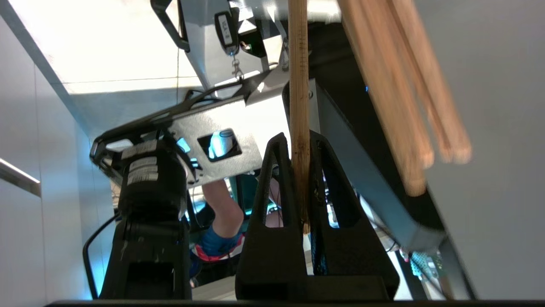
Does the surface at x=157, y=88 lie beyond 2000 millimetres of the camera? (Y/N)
N.

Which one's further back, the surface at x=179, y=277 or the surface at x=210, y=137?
The surface at x=210, y=137.

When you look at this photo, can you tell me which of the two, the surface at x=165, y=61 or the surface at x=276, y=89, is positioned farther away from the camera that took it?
The surface at x=165, y=61.

